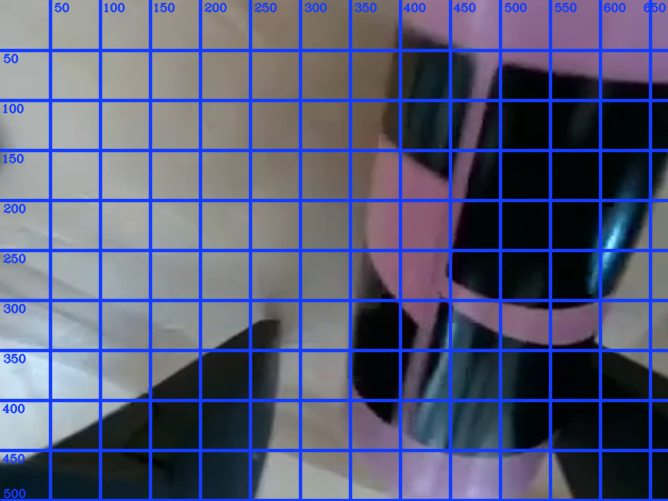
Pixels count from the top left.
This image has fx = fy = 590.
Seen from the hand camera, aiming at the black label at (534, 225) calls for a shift up.
